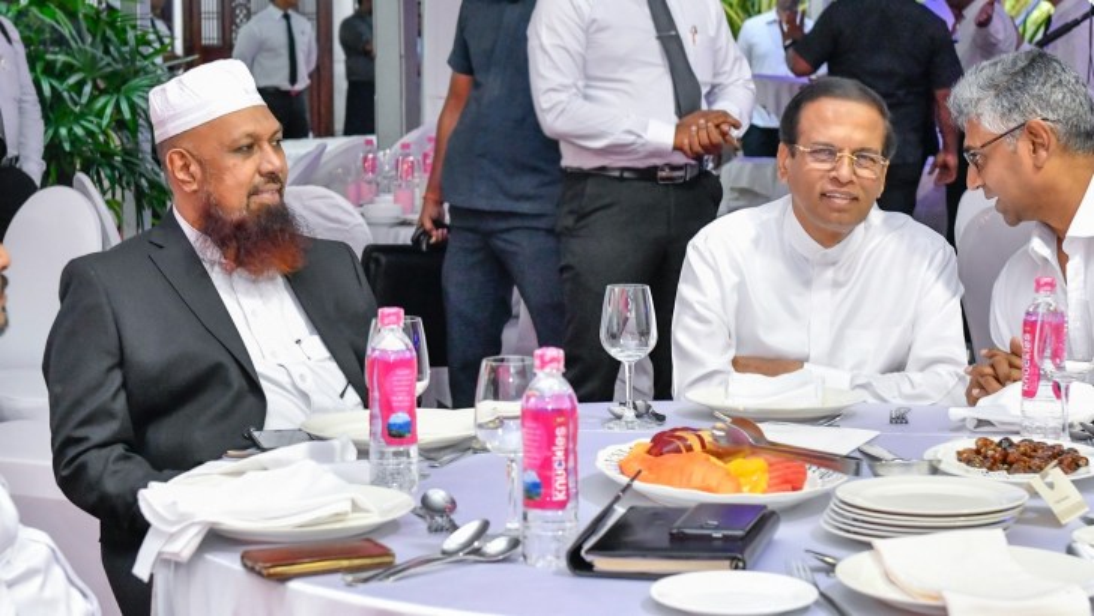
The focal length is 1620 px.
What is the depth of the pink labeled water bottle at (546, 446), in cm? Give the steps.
Opposite edges: (550, 346), (549, 570)
Physical span ~ 25.3 cm
Apparent span = sqrt((550 - 549)**2 + (570 - 346)**2) = 224 px
Distance from the camera = focal length * physical span / apparent span = 1620 * 25.3 / 224 = 183.0 cm
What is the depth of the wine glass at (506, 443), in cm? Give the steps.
Opposite edges: (524, 355), (508, 533)
Physical span ~ 22.6 cm
Apparent span = sqrt((524 - 508)**2 + (533 - 355)**2) = 179 px
Distance from the camera = focal length * physical span / apparent span = 1620 * 22.6 / 179 = 204.5 cm
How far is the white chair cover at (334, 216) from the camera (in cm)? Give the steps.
Opposite edges: (285, 198), (372, 234)
Physical span ~ 31.4 cm
Apparent span = sqrt((372 - 285)**2 + (234 - 198)**2) = 94 px
Distance from the camera = focal length * physical span / apparent span = 1620 * 31.4 / 94 = 541.1 cm
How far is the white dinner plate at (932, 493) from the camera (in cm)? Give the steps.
Opposite edges: (834, 496), (1029, 496)
Physical span ~ 24.5 cm
Apparent span = 1029 - 834 = 195 px
Distance from the camera = focal length * physical span / apparent span = 1620 * 24.5 / 195 = 203.5 cm
